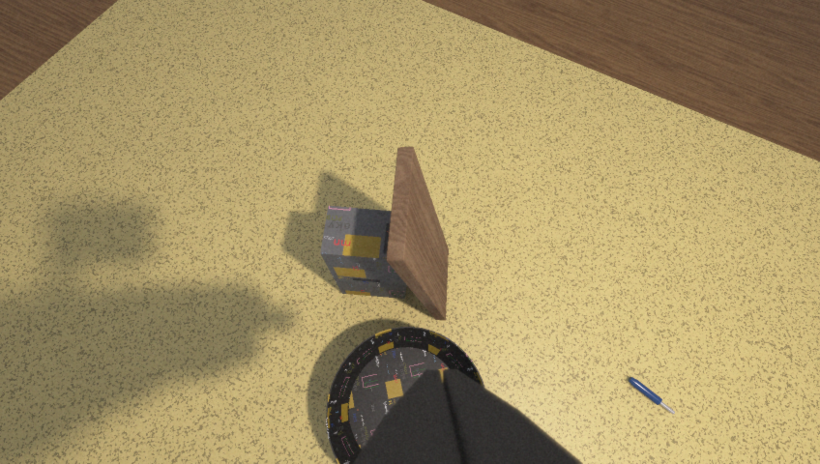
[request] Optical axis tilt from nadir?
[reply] 22°
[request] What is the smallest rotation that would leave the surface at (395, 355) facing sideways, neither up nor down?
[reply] 90°
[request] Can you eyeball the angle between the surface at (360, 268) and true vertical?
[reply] 0°
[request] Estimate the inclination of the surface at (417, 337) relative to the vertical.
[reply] 12°
